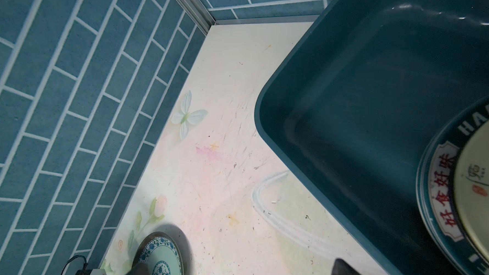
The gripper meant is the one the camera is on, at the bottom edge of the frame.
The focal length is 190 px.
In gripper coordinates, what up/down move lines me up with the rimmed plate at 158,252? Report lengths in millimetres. Down 227mm.
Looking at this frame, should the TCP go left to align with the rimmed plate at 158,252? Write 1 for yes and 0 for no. 1
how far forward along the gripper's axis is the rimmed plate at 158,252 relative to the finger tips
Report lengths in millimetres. 193mm.
